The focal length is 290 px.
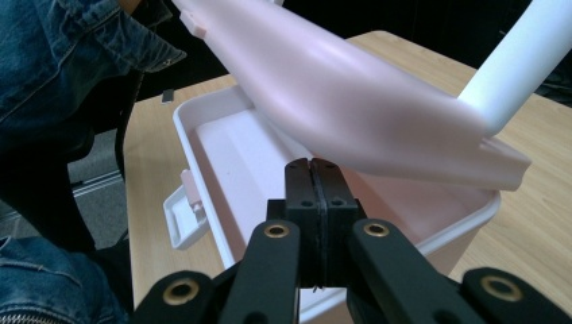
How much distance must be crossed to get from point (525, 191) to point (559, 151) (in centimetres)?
9.1

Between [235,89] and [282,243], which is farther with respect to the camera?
[235,89]

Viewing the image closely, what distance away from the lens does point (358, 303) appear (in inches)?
2.71

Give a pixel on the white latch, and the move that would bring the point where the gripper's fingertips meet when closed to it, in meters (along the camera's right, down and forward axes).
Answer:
[184, 218], offset (-0.080, 0.033, 0.095)

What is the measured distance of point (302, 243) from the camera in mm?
78

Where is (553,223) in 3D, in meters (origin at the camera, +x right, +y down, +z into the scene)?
(0.263, 0.060, 0.285)

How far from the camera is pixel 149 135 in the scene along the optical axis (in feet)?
1.555

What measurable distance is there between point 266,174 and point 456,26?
1664 millimetres

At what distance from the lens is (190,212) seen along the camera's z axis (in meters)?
0.205

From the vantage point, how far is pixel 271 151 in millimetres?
243

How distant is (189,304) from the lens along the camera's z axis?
50 mm

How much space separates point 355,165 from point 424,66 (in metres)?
0.546

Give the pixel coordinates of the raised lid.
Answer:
[351, 88]

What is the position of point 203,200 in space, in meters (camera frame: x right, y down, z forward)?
(-0.049, 0.023, 0.176)

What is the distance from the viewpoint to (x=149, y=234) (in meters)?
0.328

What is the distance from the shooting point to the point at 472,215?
5.96 inches

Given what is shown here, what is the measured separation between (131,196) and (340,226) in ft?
1.209

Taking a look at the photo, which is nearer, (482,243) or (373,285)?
(373,285)

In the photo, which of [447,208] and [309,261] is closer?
[309,261]
